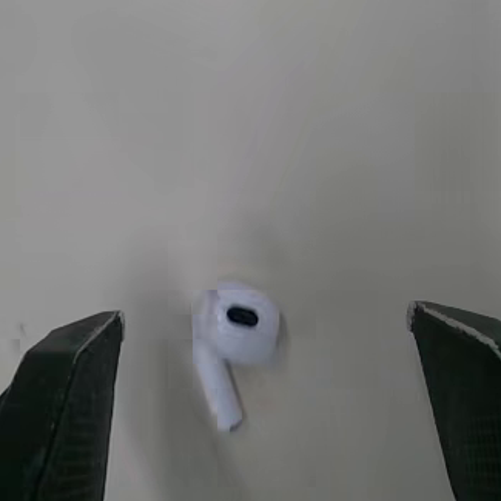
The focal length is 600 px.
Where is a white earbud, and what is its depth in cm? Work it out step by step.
Pixel: (236, 319)
Endpoints: (193, 356), (272, 356)
Apparent size = 272 − 193 = 79 px
True size ≈ 1.7 cm
Distance = focal length × true size / apparent size = 600 × 1.7 / 79 = 12.9 cm
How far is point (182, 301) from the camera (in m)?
0.129
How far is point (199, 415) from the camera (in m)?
0.133
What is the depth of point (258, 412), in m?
0.131
